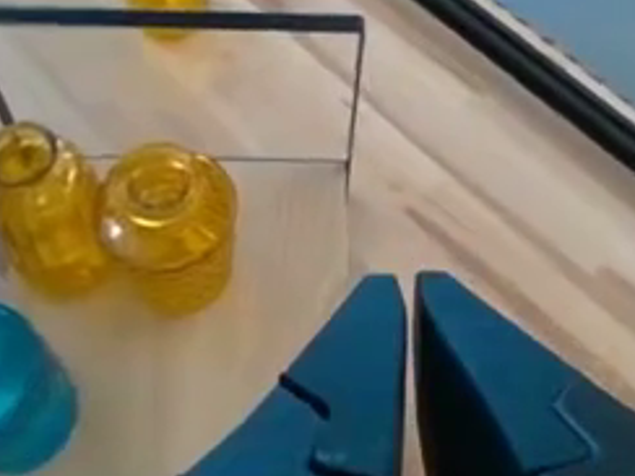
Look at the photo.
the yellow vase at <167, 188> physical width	6.6 cm.
